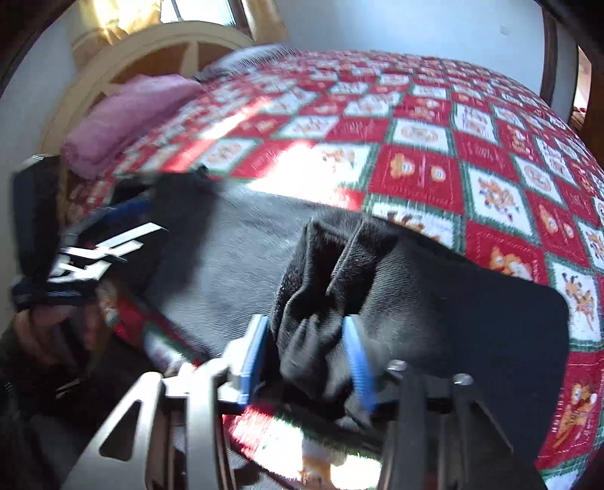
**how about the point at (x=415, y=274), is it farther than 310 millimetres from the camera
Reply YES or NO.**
NO

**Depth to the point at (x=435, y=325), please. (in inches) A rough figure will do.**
Roughly 5 inches

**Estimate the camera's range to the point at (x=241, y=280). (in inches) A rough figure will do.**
Roughly 7 inches

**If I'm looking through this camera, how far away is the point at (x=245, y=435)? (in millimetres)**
Roughly 135 millimetres

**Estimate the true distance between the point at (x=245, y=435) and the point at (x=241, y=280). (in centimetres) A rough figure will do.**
Roughly 12 centimetres

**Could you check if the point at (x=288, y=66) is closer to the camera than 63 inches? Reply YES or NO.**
YES

